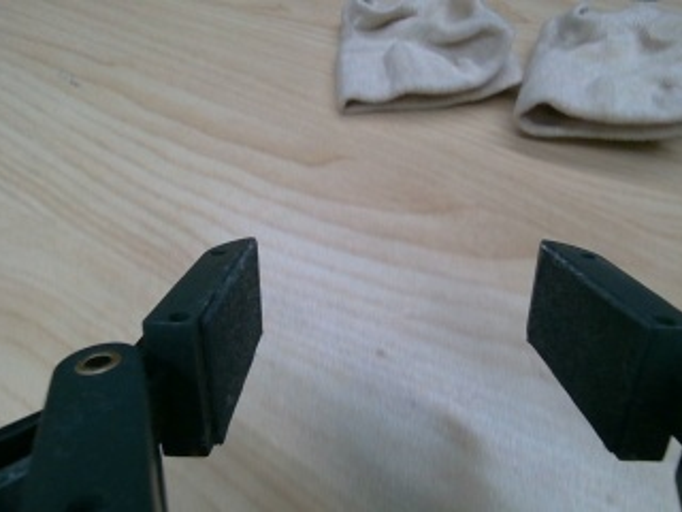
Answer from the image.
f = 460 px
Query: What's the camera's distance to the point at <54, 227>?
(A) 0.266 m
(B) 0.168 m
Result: (B) 0.168 m
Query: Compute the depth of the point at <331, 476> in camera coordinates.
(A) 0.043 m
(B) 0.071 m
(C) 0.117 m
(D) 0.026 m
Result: (C) 0.117 m
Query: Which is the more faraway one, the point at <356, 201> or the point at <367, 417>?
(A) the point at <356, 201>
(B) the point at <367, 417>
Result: (A) the point at <356, 201>
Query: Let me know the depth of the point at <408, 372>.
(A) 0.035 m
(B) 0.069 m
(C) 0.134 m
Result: (C) 0.134 m
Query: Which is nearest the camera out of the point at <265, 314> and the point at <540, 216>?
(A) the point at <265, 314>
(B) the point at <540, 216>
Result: (A) the point at <265, 314>
